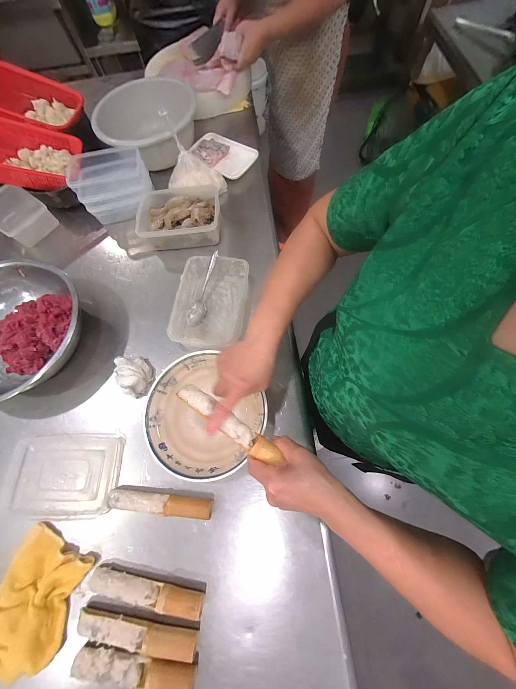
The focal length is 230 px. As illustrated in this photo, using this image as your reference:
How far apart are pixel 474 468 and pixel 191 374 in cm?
42.0

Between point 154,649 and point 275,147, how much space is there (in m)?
1.51

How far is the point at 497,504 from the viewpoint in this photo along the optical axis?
17.4 centimetres

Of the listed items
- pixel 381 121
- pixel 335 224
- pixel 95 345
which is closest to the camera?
pixel 335 224

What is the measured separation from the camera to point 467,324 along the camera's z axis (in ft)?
0.55

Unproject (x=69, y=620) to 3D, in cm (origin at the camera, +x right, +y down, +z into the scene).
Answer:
(-32.6, 47.6, 40.5)

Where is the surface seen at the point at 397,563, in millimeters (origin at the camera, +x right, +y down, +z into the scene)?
(149, 235, 251)

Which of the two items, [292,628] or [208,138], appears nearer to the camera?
[292,628]

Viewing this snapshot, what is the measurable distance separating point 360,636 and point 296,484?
4.829 feet

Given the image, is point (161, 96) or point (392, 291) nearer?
point (392, 291)

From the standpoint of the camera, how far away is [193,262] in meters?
0.55

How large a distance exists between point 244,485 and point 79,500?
1.069ft

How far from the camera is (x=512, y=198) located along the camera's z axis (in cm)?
15.1

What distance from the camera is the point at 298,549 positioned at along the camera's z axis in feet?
1.36

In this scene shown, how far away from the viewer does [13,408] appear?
0.53 meters

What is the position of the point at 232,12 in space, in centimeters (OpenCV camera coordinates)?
(-8.2, -107.2, 75.7)

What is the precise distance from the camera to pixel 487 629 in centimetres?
22.3

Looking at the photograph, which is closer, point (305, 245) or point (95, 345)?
point (305, 245)

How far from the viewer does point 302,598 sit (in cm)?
40.0

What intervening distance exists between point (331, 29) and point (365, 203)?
848 millimetres

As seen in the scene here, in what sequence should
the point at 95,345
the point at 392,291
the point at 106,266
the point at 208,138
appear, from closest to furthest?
the point at 392,291, the point at 95,345, the point at 106,266, the point at 208,138

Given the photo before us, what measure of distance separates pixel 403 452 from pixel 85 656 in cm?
58.7

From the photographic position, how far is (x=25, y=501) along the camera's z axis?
45.9 cm
